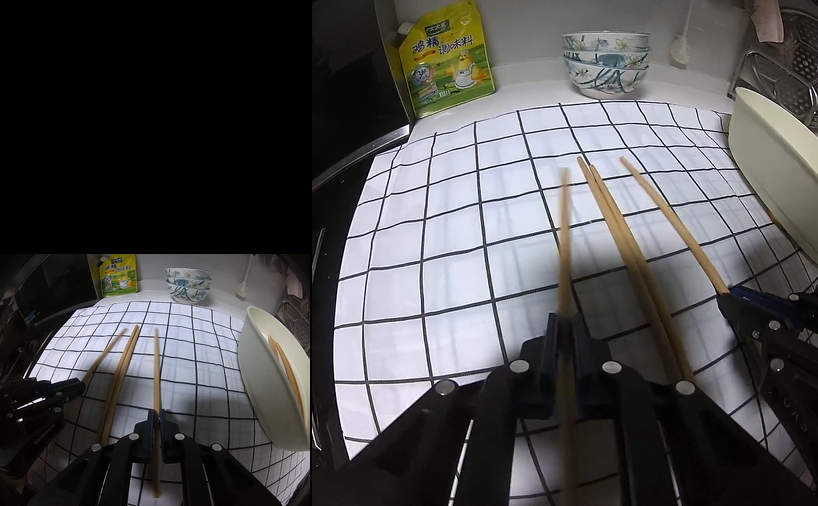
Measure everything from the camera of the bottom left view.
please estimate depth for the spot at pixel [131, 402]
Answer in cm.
13.4
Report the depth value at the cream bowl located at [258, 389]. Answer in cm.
10.2
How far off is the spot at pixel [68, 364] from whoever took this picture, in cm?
16.2
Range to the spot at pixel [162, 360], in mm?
160
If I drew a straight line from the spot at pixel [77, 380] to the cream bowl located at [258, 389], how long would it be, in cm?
22.5
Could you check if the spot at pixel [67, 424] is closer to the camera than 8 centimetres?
No.
